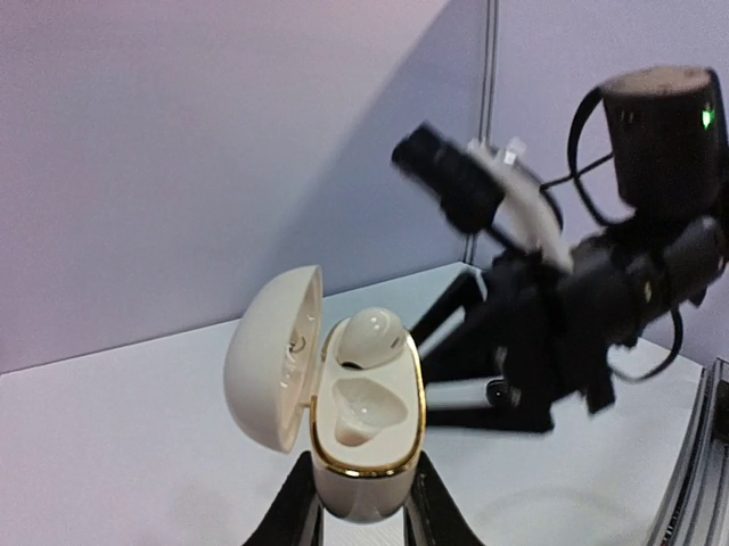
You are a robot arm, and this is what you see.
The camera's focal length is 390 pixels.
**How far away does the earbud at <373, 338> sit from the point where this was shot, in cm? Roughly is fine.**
8 cm

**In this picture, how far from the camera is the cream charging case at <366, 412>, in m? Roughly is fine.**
0.07 m

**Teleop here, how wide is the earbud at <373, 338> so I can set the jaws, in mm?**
14 mm

